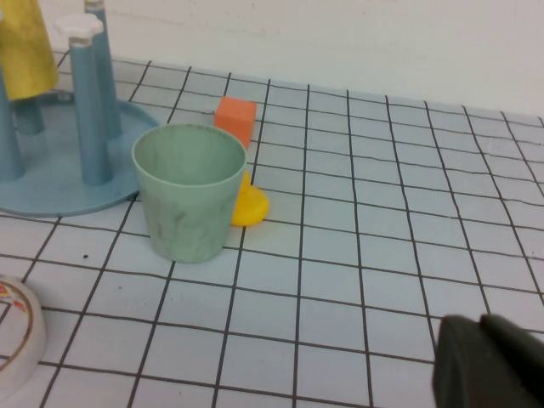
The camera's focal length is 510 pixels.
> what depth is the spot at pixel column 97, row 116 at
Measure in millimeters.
About 368mm from the camera.
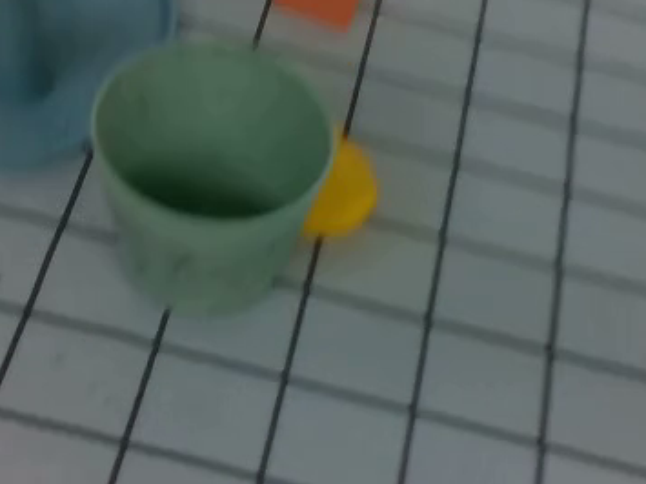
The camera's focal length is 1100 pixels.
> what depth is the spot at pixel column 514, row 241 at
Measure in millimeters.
About 423mm from the camera.
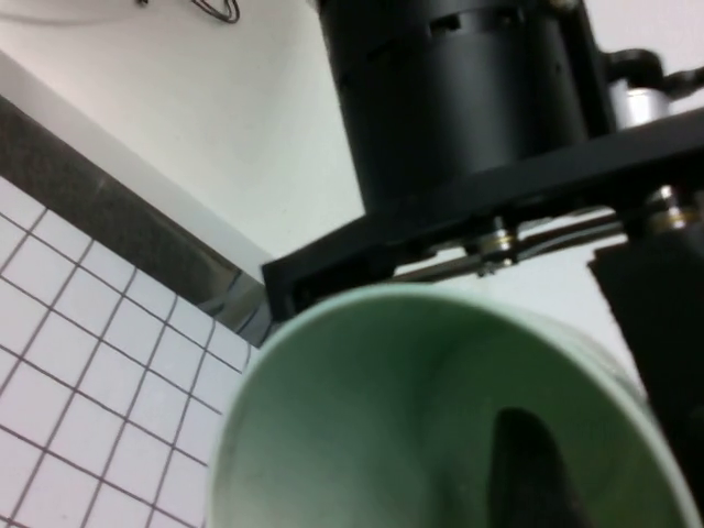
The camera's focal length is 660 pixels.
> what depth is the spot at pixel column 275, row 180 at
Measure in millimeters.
About 603mm from the camera.
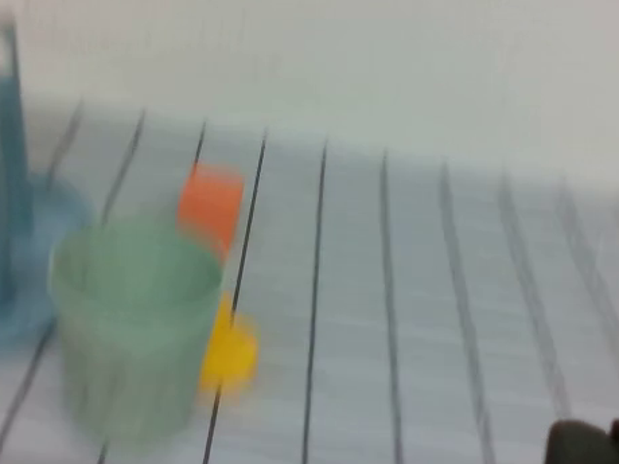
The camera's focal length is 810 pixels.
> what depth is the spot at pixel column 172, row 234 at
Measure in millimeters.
About 412mm from the camera.
